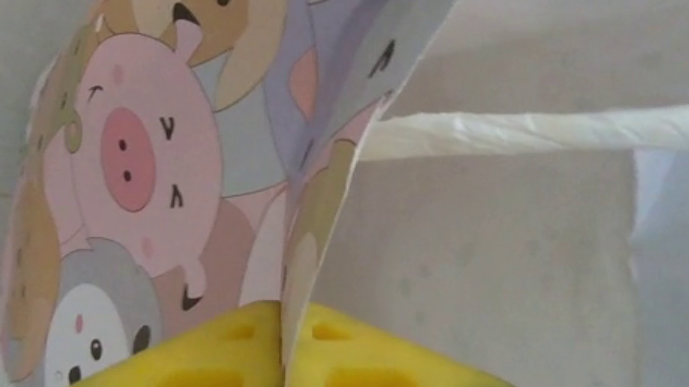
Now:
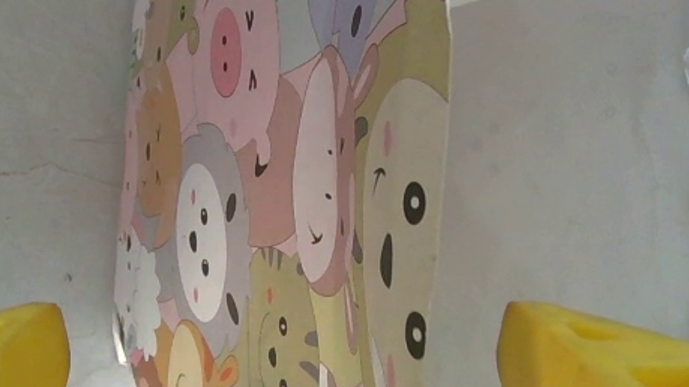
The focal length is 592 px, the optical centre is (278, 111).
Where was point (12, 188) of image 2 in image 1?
[7, 212]
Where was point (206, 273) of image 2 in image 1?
hidden
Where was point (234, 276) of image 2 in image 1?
hidden
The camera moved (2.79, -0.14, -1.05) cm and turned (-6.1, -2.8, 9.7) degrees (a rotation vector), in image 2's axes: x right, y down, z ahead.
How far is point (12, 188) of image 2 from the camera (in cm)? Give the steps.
In image 1: (7, 212)
Lens distortion: small
Corrected for the turn = (7, 212) rotated by (6.1, 2.8, -9.7) degrees = (60, 187)
Shift in x = 60 - 12 = 48 px
Pixels from centre = 60 - 278 = -218 px
Depth = (focal length * move right - pixels from centre * move ahead) / shift = (592 * 2.79 - (-218) * (-1.05)) / 48 = (1651.68 - 228.9) / 48 = 1422.78 / 48 = 29.6 cm
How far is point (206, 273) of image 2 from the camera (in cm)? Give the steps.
In image 1: hidden, so can't triangulate
Depth: about 18.6 cm
